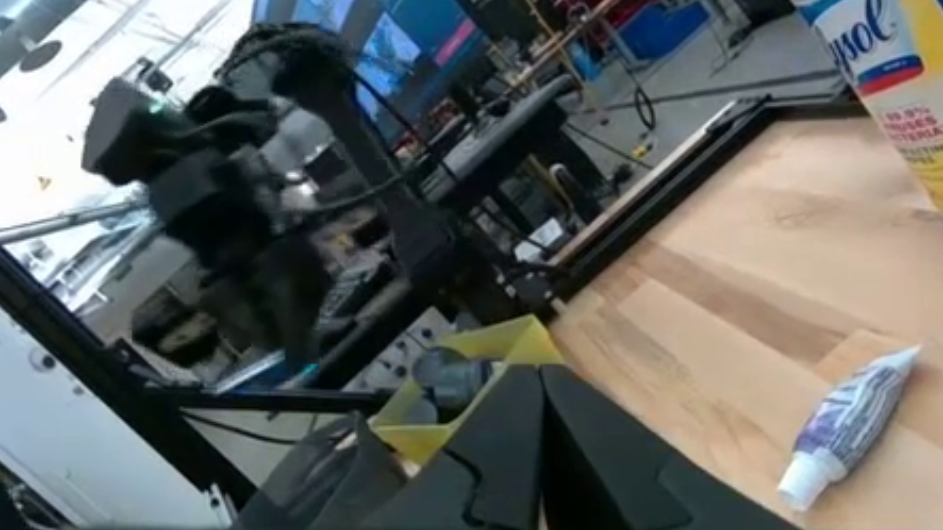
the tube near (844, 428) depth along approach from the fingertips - 0.179 m
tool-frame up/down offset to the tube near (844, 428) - down by 0.124 m
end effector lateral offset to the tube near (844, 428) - right by 0.163 m
